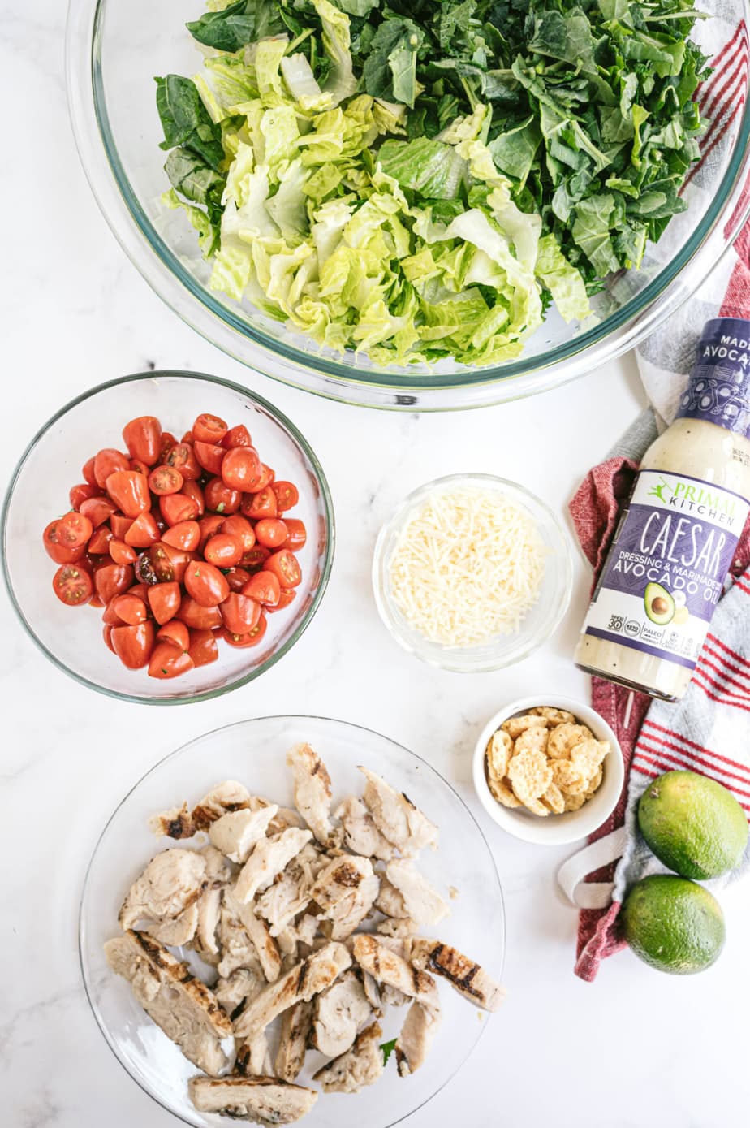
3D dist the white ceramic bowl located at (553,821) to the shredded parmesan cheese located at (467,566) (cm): 13.3
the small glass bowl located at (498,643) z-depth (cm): 61.3
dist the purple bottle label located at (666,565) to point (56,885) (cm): 33.8
